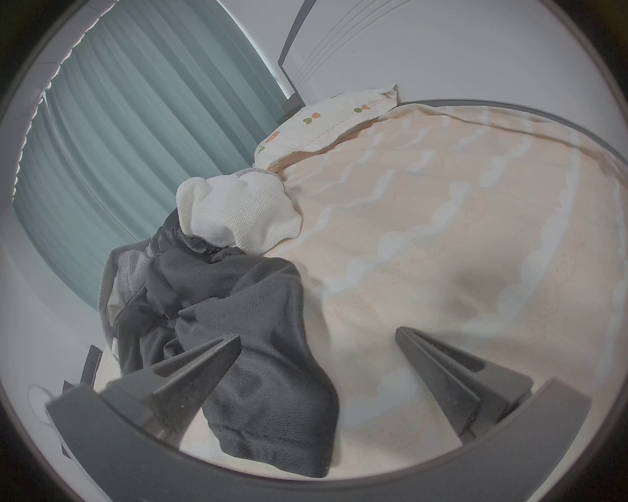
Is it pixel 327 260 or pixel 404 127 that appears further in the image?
pixel 404 127

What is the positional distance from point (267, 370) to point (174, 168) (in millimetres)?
1517

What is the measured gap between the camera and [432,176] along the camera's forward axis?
0.14 m

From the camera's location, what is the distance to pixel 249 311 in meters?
0.11

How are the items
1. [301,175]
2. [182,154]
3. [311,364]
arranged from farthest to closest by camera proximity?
1. [182,154]
2. [301,175]
3. [311,364]

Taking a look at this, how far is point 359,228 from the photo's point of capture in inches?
5.59

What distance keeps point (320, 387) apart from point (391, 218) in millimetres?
130

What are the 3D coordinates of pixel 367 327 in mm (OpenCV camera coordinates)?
(31, 43, 88)

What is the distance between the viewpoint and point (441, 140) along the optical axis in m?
0.18

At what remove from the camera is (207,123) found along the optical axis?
90.4 centimetres

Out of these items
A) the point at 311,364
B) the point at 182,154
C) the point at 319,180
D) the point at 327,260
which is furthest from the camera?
the point at 182,154

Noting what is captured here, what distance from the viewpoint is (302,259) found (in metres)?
0.15

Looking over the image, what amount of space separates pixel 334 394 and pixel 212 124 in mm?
1489

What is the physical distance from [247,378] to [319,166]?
1.043 feet

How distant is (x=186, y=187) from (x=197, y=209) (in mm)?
32

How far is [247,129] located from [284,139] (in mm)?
1019

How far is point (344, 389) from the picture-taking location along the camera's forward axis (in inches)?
2.83

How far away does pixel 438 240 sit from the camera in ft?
0.33

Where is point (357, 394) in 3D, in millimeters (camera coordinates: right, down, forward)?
(22, 72, 68)

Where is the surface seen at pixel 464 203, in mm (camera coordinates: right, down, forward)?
(121, -38, 104)

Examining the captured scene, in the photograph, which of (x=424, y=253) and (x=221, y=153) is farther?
(x=221, y=153)

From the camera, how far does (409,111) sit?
0.931 feet

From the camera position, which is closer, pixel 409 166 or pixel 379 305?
pixel 379 305
